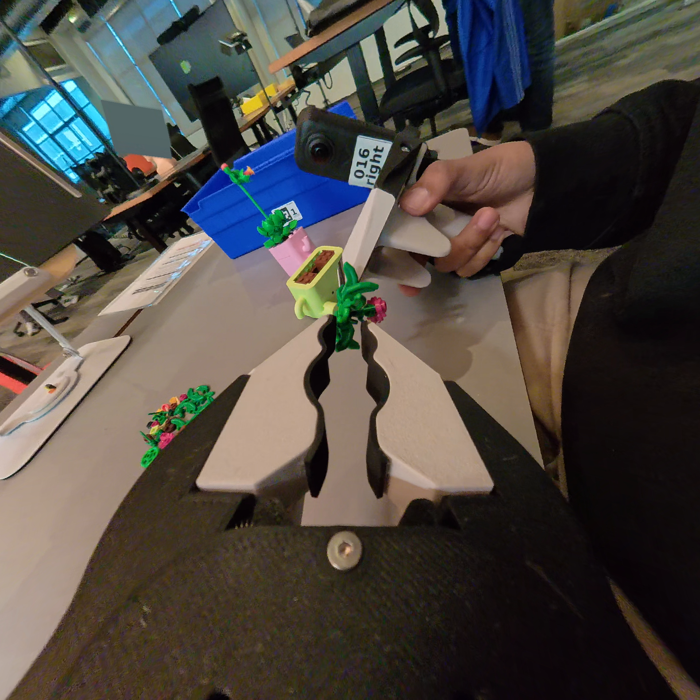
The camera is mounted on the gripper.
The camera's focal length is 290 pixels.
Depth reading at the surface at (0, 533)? Approximately 11.1 inches.
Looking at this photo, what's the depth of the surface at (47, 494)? Approximately 11.5 inches.
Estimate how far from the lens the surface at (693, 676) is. Approximately 4.1 inches.
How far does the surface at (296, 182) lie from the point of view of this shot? Approximately 16.8 inches.
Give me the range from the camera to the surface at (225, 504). Approximately 2.4 inches.
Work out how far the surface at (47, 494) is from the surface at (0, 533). Approximately 1.9 inches.
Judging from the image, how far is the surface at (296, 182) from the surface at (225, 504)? Approximately 18.1 inches.
